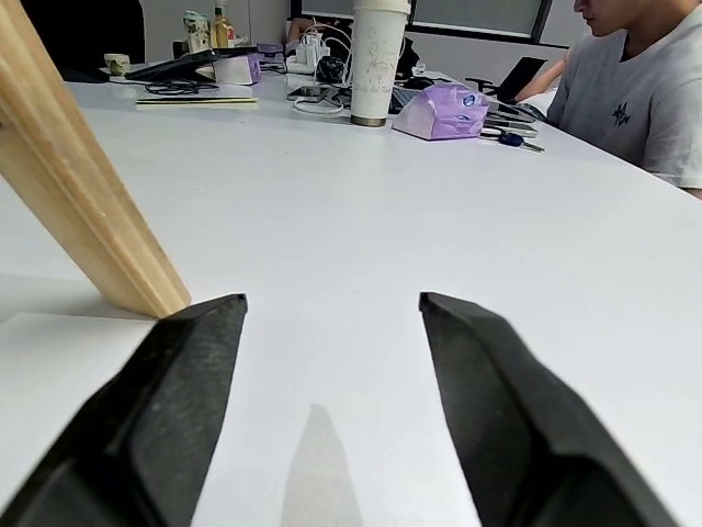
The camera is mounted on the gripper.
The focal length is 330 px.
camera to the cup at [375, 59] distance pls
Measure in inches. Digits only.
19.7
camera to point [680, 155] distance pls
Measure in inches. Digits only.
22.8
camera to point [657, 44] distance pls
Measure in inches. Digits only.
24.3
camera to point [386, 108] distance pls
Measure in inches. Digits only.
21.9
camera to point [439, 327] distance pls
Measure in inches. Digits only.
3.6
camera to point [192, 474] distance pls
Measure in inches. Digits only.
2.7
